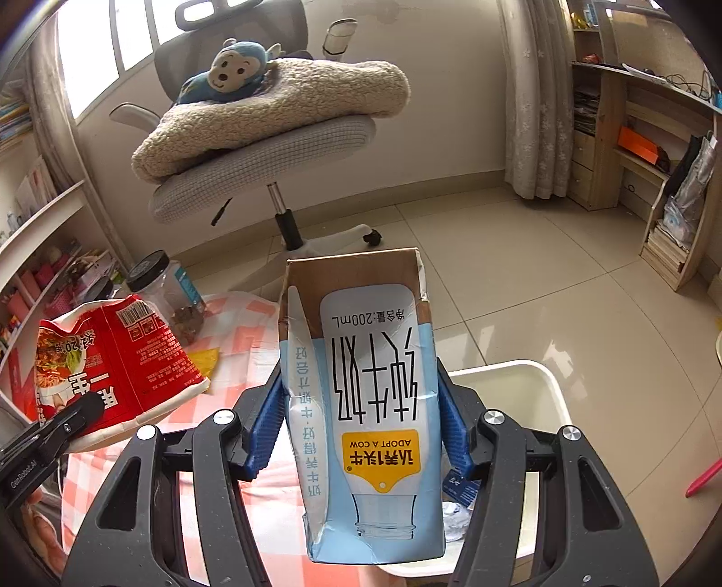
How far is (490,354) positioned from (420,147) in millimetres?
945

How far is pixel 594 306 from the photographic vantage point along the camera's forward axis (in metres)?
0.60

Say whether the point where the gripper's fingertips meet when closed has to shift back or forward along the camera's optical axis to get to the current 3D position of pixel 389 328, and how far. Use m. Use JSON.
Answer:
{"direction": "back", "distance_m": 0.035}

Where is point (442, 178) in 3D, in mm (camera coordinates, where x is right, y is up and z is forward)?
(384, 553, 1193)

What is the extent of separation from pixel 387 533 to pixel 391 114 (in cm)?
59.9

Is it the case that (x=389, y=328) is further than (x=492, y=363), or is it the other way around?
(x=492, y=363)

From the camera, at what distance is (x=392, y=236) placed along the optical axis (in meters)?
1.05

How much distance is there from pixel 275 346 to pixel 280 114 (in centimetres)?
37.0

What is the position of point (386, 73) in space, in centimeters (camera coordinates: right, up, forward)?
(4.7, 40.3, 38.7)

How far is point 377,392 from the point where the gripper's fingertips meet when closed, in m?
0.04

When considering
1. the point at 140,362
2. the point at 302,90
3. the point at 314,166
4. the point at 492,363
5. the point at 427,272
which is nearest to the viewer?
the point at 140,362

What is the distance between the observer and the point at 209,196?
39.4 cm

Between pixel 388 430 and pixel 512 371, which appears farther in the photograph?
pixel 512 371

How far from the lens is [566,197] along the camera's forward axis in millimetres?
1051

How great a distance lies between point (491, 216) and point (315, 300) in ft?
3.71

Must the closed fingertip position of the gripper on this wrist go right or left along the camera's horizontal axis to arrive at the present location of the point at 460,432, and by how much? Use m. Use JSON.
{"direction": "right", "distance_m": 0.028}

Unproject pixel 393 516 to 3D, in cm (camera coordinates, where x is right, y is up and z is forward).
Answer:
(1.1, -7.8, 7.5)

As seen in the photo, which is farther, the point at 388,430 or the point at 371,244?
the point at 371,244

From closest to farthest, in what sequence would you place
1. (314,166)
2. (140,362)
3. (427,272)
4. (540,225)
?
(140,362)
(314,166)
(427,272)
(540,225)

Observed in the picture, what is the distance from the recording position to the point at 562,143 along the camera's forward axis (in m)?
0.82

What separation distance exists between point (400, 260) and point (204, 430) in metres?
0.09

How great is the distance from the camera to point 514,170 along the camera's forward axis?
99.6cm

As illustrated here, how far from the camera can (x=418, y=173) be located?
118.0cm

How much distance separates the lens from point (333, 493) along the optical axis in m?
0.08

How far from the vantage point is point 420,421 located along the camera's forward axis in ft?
0.27

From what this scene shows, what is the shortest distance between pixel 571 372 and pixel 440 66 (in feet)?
4.01

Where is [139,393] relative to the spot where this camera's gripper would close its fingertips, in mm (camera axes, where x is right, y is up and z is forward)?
(-151, -30, 6)
